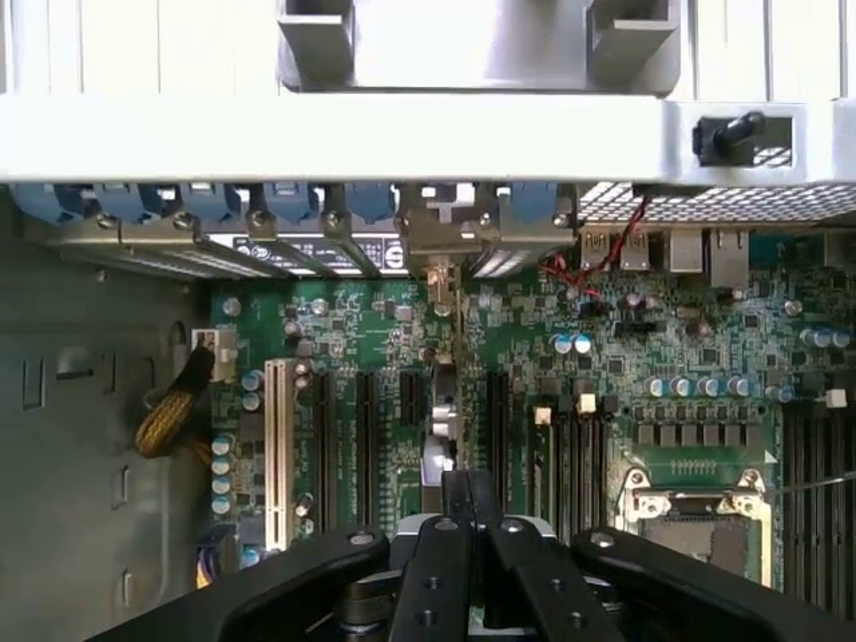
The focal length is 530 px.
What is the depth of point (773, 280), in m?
0.254
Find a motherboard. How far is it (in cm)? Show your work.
Position in the image: (622, 401)
Endpoints: (213, 410), (832, 410)
Apparent span = 832 - 213 = 619 px
Actual span ≈ 29.1 cm
Distance = focal length · actual span / apparent span = 530 · 29.1 / 619 = 24.9 cm
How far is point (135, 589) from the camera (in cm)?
19.8
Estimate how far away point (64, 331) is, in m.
0.160
